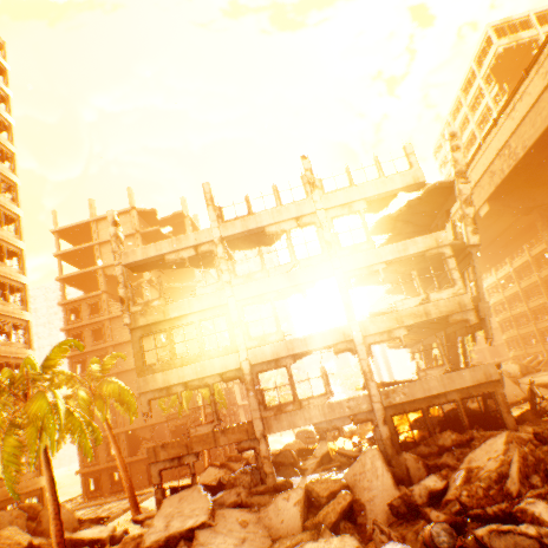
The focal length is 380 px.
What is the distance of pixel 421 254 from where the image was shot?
17.2 meters

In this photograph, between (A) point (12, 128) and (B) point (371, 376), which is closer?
(B) point (371, 376)

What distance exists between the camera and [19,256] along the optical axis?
99.6ft

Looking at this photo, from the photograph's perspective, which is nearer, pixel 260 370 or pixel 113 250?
pixel 260 370

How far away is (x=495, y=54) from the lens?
49157 millimetres

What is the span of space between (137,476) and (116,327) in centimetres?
1597

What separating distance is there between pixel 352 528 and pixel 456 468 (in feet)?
14.3

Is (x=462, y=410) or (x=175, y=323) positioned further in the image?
(x=175, y=323)

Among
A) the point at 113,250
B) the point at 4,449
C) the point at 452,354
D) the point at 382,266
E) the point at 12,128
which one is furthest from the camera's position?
the point at 12,128

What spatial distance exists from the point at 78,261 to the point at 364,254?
4235cm

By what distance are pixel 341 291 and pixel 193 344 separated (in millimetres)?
37774

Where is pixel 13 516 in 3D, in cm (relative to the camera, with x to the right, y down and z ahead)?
(-1229, 1150, 1687)

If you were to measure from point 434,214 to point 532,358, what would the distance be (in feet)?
99.8

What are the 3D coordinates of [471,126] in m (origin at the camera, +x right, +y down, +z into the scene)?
(28.91, -21.06, 57.36)

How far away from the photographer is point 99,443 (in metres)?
12.9

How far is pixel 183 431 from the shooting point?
135 feet

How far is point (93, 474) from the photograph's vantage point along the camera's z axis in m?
37.4

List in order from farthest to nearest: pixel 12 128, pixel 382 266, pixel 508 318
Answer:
pixel 508 318, pixel 12 128, pixel 382 266

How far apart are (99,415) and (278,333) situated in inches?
727

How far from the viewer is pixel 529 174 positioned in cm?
2953

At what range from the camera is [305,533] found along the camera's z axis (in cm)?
1083

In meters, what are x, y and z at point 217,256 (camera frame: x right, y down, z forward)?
(-2.62, -0.70, 17.91)

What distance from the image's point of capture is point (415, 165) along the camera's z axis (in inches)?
716
